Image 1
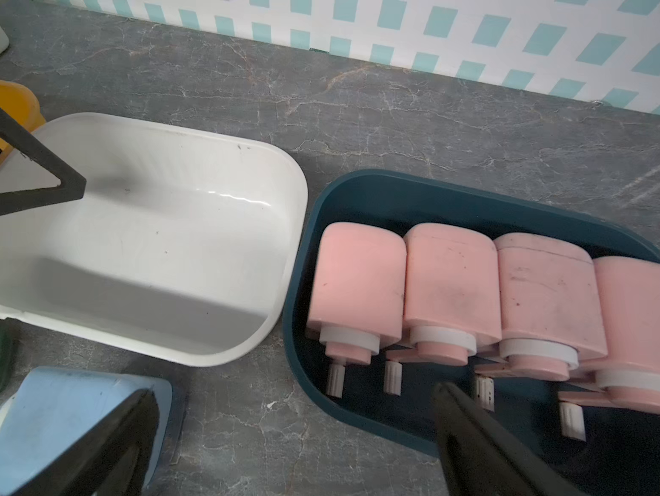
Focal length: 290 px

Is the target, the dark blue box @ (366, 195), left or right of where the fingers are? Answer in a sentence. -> Relative to the gripper, the dark blue box @ (366, 195) is on the right.
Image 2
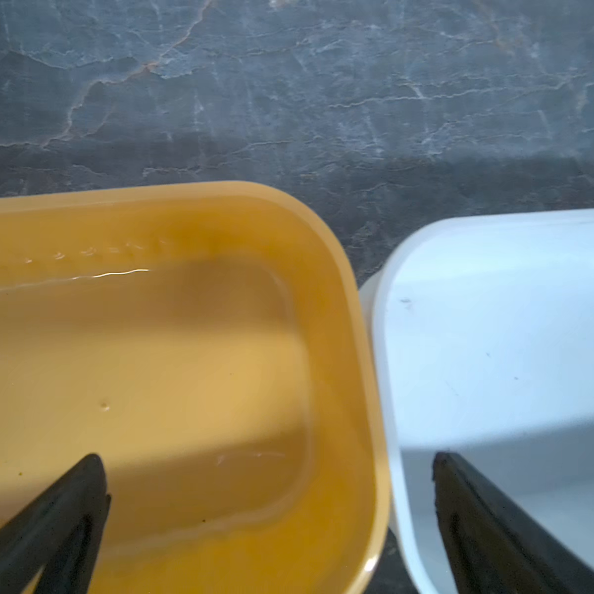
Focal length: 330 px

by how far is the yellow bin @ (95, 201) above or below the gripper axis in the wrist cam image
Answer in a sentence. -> In the end effector frame, the vertical misalignment between the approach axis and the yellow bin @ (95, 201) is 58 millimetres up.
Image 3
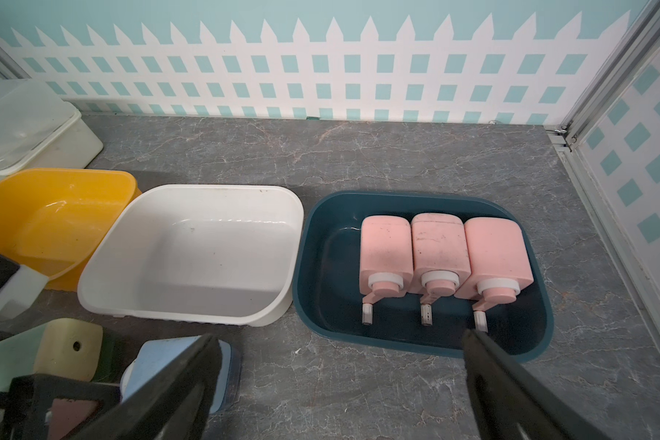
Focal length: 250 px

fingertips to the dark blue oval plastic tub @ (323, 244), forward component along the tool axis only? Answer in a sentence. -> For the fingertips to be even with the dark blue oval plastic tub @ (323, 244), the arm must advance 224 millimetres.
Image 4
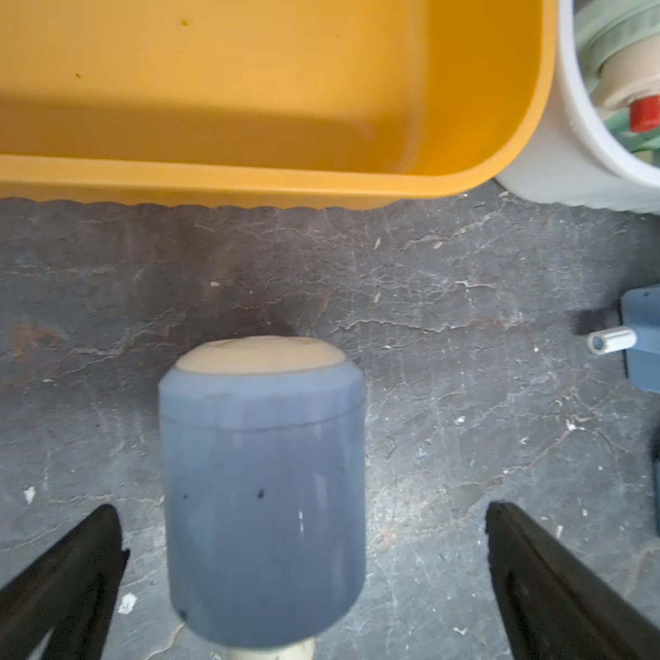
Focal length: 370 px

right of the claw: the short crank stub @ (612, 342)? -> Yes
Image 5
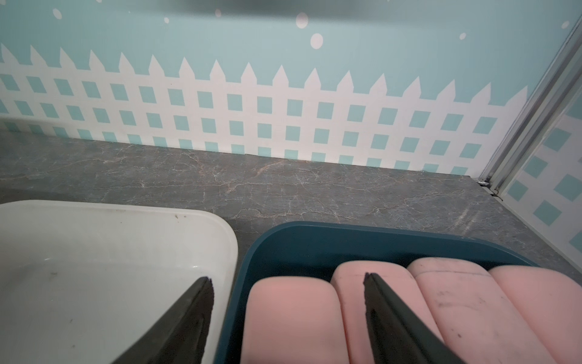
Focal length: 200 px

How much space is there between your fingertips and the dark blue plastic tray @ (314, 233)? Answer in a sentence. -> The straight-line distance between the gripper tips and the dark blue plastic tray @ (314, 233) is 97 millimetres.
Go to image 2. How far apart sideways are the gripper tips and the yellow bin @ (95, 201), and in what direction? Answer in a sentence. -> The TCP must translate sideways to align with the yellow bin @ (95, 201), by 65 millimetres to the left.
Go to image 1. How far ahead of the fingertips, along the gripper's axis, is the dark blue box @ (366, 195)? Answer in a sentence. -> The approach-axis offset between the TCP and the dark blue box @ (366, 195) is 167 millimetres.
